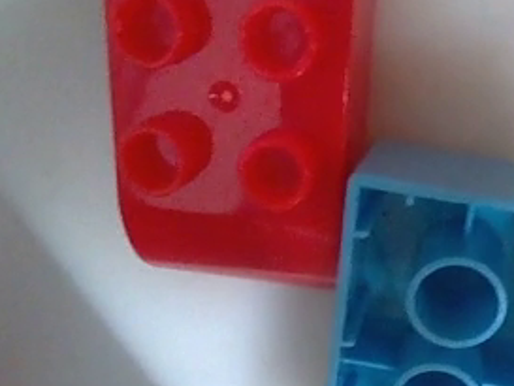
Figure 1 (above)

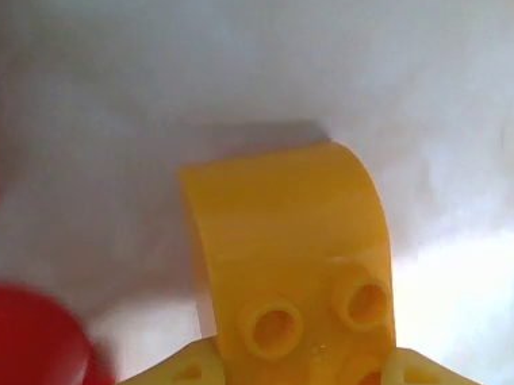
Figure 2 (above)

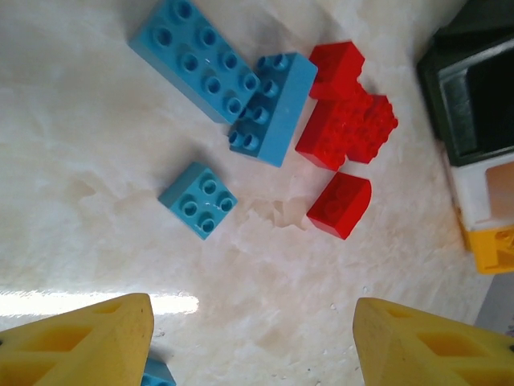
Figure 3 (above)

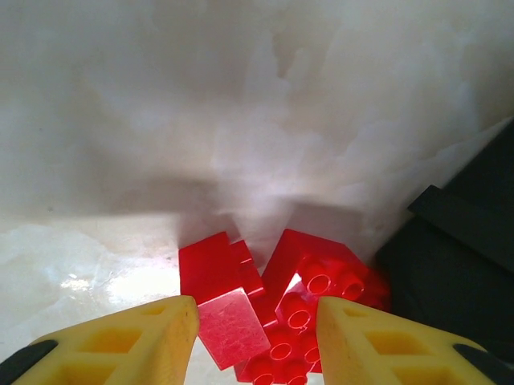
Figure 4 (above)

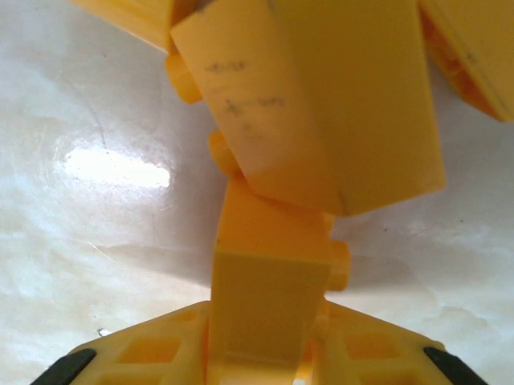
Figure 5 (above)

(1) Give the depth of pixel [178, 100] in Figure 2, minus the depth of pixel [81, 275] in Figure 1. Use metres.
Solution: -0.039
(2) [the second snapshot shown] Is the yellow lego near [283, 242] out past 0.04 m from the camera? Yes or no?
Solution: Yes
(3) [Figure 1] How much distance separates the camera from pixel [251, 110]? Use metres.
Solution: 0.099
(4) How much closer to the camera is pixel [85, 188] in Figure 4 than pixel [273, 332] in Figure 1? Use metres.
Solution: 0.031
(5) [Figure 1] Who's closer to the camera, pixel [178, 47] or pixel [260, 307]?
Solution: pixel [178, 47]
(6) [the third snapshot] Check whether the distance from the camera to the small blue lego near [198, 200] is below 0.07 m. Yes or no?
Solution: No
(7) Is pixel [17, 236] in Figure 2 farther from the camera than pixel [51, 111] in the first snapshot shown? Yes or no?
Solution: No
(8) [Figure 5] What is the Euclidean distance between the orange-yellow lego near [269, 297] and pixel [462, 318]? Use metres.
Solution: 0.082
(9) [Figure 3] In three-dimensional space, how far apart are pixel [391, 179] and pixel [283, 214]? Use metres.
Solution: 0.142
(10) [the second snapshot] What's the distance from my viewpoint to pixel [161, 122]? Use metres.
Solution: 0.101
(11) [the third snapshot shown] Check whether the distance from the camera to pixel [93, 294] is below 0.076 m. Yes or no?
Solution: No
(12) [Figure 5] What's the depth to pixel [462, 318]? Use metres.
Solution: 0.102
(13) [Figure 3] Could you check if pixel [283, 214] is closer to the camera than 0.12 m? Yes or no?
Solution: No
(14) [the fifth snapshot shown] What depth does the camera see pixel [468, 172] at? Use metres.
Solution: 0.073
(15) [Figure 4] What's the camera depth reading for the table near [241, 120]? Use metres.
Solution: 0.104
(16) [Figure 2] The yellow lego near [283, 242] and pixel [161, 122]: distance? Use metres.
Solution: 0.035
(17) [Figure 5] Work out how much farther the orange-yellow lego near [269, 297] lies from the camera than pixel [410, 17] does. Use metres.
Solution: 0.023
